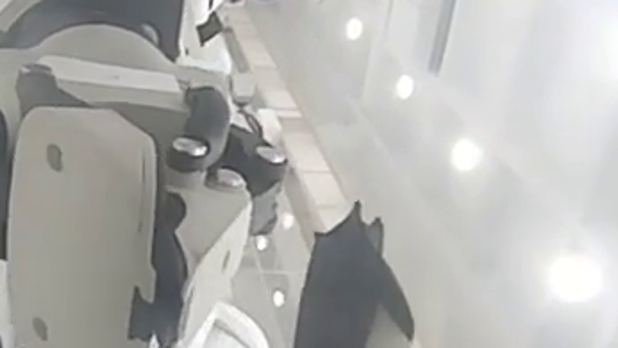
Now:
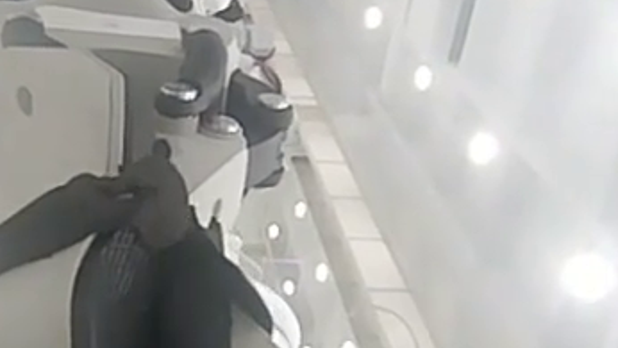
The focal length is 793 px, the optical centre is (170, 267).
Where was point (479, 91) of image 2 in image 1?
[460, 99]
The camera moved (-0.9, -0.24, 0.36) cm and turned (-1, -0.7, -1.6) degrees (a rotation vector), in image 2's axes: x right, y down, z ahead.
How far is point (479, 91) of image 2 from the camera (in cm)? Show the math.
Same point in image 1: (460, 99)
Lens distortion: small
Corrected for the turn = (460, 99) rotated by (1, 0.7, 1.6) degrees = (477, 92)
Disparity in x = 477 - 479 = -2 px, too small to triangulate
Estimated depth ~ 582.5 cm
